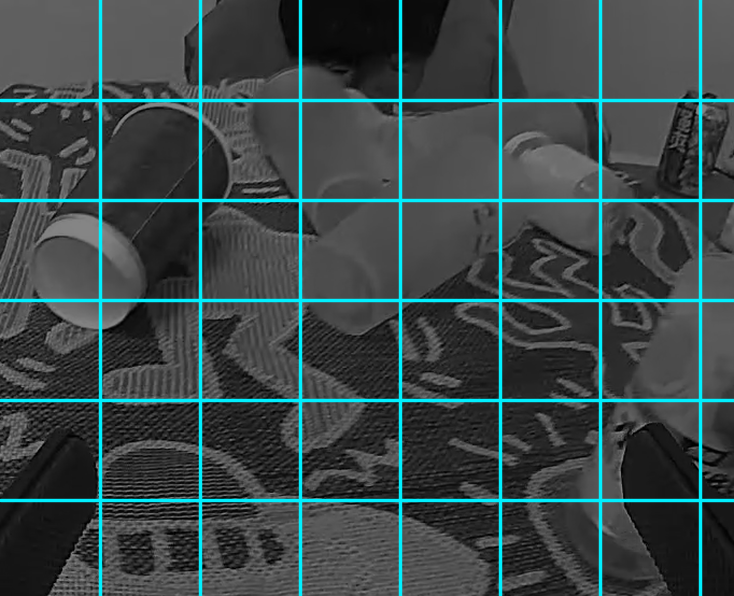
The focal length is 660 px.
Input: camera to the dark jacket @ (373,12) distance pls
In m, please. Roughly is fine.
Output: About 1.06 meters
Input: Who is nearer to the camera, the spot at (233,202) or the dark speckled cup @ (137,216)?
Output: The dark speckled cup @ (137,216)
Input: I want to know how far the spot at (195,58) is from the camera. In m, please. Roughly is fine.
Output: About 1.11 meters
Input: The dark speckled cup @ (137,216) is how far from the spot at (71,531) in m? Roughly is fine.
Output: About 0.25 meters
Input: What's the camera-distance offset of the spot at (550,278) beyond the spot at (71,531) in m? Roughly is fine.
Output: About 0.37 meters
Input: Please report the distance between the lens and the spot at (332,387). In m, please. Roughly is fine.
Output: About 0.33 meters
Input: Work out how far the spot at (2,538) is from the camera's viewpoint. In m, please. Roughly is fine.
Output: About 0.08 meters
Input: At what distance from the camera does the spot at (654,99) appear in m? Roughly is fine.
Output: About 1.39 meters
